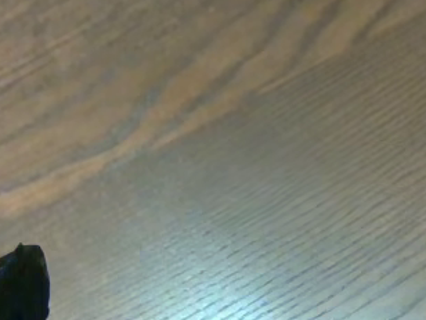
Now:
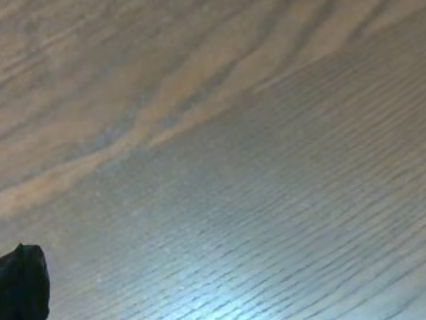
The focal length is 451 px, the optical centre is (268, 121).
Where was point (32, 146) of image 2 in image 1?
[39, 147]
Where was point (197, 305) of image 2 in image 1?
[202, 306]
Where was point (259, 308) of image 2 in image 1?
[264, 309]
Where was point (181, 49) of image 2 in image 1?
[187, 50]
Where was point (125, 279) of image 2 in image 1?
[130, 279]
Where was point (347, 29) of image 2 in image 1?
[353, 31]
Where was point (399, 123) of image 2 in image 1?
[404, 125]
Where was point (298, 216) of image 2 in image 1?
[303, 217]
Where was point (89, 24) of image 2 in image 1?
[95, 25]
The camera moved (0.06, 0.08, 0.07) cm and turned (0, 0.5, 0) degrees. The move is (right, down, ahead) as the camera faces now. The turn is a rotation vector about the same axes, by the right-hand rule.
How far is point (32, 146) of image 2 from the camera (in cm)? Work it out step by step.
Match in image 1: (39, 147)
Lens distortion: small
With the camera's turn undone = (39, 147) rotated by (0, -0.5, 0) degrees = (34, 147)
Parallax in x = 34 − 32 = 2 px, too small to triangulate
Depth by eye ≈ 27.8 cm
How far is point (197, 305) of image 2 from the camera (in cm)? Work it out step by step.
Match in image 1: (202, 306)
Lens distortion: small
With the camera's turn undone = (202, 306) rotated by (0, -0.5, 0) degrees = (198, 306)
Parallax in x = 198 − 197 = 1 px, too small to triangulate
Depth by eye ≈ 28.1 cm
